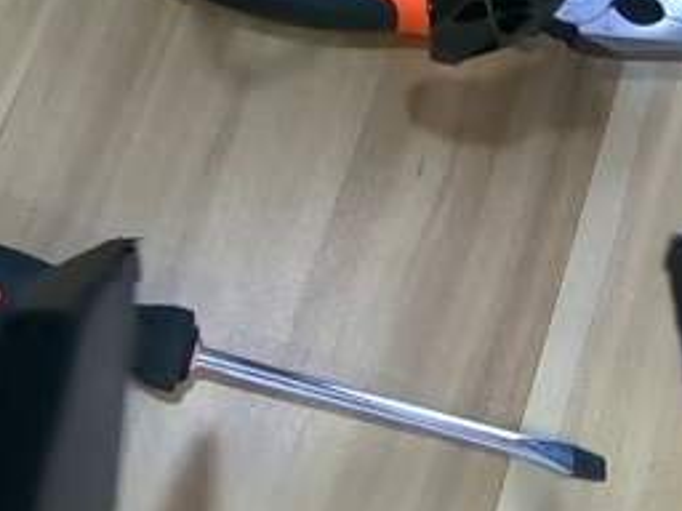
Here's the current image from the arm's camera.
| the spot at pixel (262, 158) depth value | 0.26 meters |
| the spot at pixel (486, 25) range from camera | 0.22 meters |
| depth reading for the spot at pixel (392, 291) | 0.25 meters |
